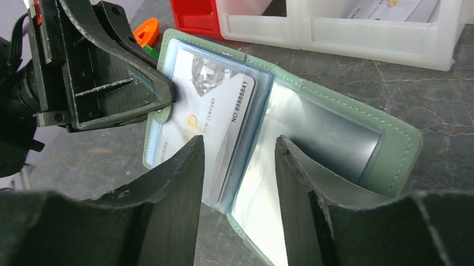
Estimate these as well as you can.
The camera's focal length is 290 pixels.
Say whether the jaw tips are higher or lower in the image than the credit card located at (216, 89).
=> lower
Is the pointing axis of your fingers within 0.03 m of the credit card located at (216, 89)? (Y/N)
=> Y
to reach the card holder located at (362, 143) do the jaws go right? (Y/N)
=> Y
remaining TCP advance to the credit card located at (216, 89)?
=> 0.03 m
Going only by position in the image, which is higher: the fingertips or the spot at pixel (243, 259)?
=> the fingertips
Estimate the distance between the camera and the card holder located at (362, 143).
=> 0.12 m
